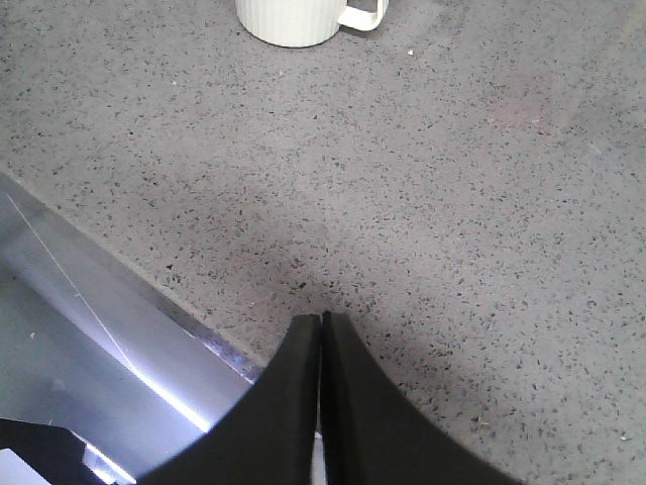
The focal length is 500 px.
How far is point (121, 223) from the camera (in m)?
0.251
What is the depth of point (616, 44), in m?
0.379
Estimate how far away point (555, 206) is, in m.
0.287
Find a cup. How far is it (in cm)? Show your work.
Position in the image: (284, 22)
Opposite edges: (242, 23), (379, 23)
Size in the image = 379 − 242 = 137 px
True size ≈ 9.0 cm
Distance = focal length × true size ÷ size in the image = 500 × 9.0 ÷ 137 = 32.8 cm
